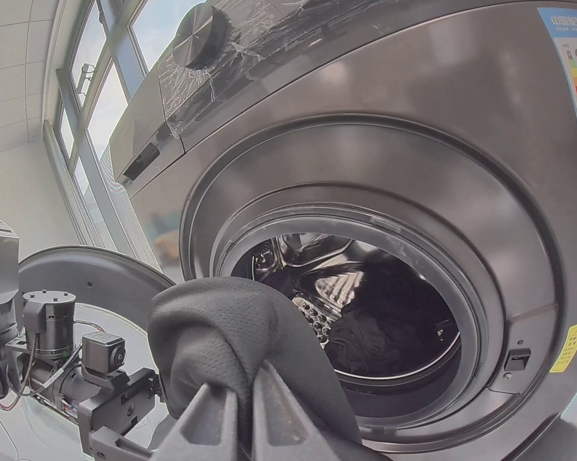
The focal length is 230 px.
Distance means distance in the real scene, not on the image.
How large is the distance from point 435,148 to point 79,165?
11.987 feet

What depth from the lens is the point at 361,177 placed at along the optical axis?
15.9 centimetres

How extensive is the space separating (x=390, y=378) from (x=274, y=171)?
350 millimetres

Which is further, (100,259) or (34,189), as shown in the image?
(34,189)

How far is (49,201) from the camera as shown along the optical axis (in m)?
2.148

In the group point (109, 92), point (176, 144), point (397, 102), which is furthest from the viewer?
point (109, 92)

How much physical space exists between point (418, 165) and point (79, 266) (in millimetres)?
398

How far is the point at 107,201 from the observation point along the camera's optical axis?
1.948 metres

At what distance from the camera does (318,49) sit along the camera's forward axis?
0.125 meters

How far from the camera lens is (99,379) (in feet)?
0.417

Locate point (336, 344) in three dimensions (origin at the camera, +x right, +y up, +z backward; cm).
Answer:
(9.5, -20.7, -38.9)

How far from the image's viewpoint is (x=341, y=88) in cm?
13.4

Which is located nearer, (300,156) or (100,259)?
(300,156)

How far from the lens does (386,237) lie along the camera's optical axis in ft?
0.540

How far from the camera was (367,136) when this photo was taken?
0.143 m

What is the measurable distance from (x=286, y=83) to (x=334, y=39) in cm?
4.5

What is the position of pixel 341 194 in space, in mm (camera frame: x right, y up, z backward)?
(40, 27, -173)

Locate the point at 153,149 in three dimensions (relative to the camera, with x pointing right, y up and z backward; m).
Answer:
(-0.163, 0.104, -0.239)

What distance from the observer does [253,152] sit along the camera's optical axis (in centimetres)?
18.7

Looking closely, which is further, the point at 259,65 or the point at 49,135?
the point at 49,135

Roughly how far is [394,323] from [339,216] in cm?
32.4

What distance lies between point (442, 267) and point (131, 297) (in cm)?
36.3

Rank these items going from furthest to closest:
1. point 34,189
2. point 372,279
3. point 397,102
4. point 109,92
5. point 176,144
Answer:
point 34,189
point 109,92
point 372,279
point 176,144
point 397,102
